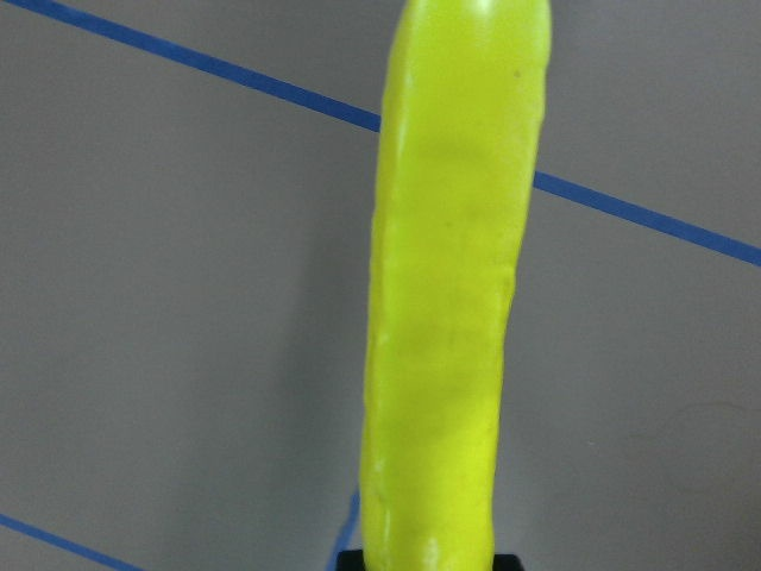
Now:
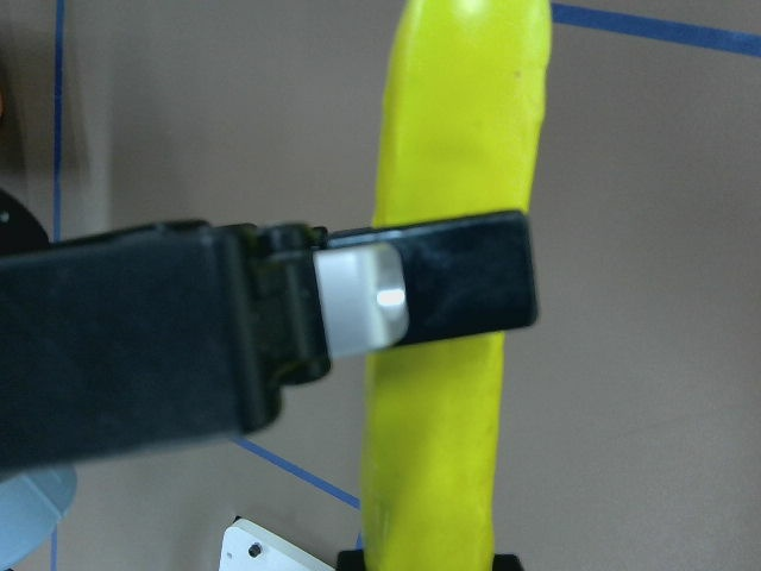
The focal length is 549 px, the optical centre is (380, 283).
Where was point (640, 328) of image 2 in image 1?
[74, 275]
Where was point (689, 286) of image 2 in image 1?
[103, 237]
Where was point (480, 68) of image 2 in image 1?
moved
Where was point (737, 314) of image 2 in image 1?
[140, 261]
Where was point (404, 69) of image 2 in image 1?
moved
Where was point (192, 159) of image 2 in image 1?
out of view
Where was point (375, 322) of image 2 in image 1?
out of view
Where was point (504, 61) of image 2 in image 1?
moved
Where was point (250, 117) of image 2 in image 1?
out of view
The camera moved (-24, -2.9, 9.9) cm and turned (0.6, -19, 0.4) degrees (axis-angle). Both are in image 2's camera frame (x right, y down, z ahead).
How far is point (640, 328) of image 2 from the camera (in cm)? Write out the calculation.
Same point in image 1: (74, 275)
Lens distortion: small
Without the rotation = (74, 275) rotated by (-0.6, 19, -0.4) degrees = (282, 283)
Parallax in x = 282 - 640 = -358 px
Pixels from centre = 282 - 380 = -98 px
Depth = (focal length · move right - pixels from centre · move ahead) / parallax = (549 · (-24) - (-98) · 9.9) / (-358) = (-13176 - (-970.2)) / (-358) = -12205.8 / (-358) = 34.1 cm
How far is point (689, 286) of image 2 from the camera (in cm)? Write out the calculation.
Same point in image 1: (103, 237)
Lens distortion: small
Without the rotation = (103, 237) rotated by (-0.6, 19, -0.4) degrees = (305, 248)
Parallax in x = 305 - 689 = -384 px
Pixels from centre = 305 - 380 = -75 px
Depth = (focal length · move right - pixels from centre · move ahead) / parallax = (549 · (-24) - (-75) · 9.9) / (-384) = (-13176 - (-742.5)) / (-384) = -12433.5 / (-384) = 32.4 cm
